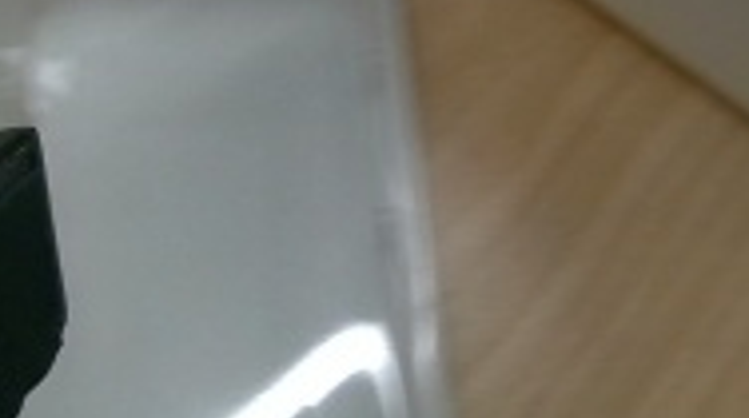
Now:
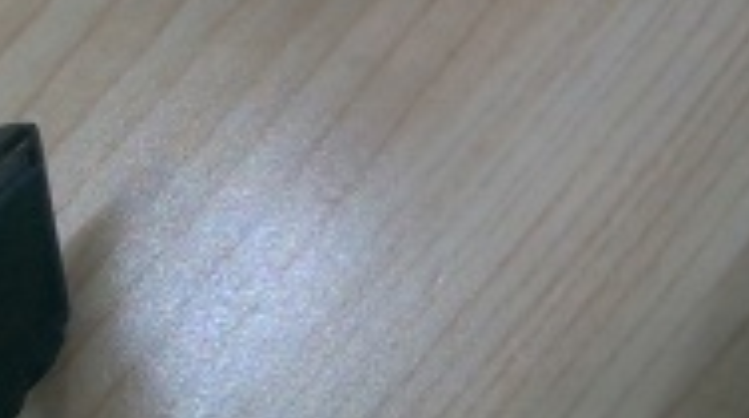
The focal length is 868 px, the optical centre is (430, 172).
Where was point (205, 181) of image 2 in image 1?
[695, 335]
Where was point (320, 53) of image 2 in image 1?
out of view
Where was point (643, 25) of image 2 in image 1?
out of view
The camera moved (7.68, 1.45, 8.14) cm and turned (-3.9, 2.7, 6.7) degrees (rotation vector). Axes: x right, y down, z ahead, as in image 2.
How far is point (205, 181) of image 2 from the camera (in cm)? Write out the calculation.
Match in image 1: (695, 335)
Lens distortion: small
Without the rotation = (695, 335) rotated by (3.9, -2.7, -6.7) degrees = (662, 244)
Shift in x = 662 - 205 = 457 px
Pixels from centre = 662 - 430 = 232 px
Depth = (focal length · move right - pixels from centre · move ahead) / shift = (868 · 7.68 - 232 · 8.14) / 457 = (6666.24 - 1888.48) / 457 = 4777.76 / 457 = 10.5 cm
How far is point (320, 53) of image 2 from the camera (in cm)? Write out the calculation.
Match in image 1: out of view, so can't triangulate
Depth ≈ 11.1 cm
